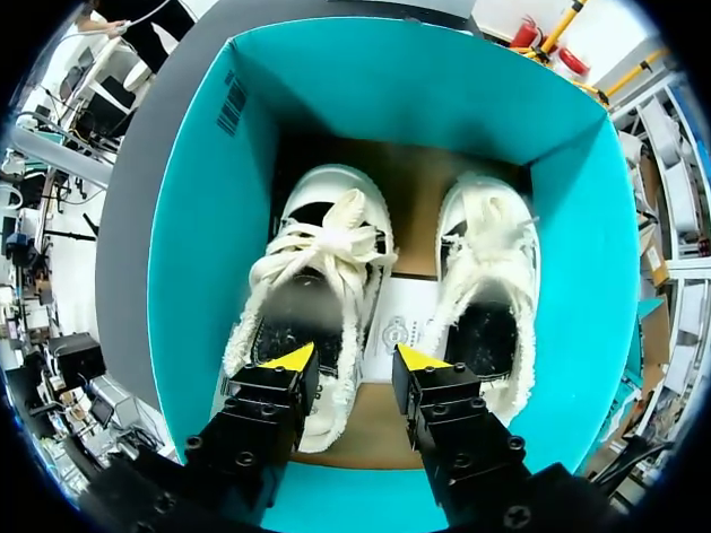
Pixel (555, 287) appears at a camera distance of 0.156 m.
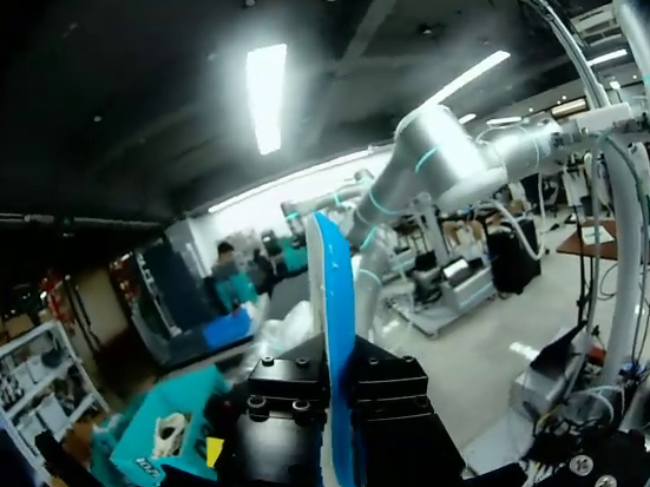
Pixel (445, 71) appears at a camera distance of 2.872 m.
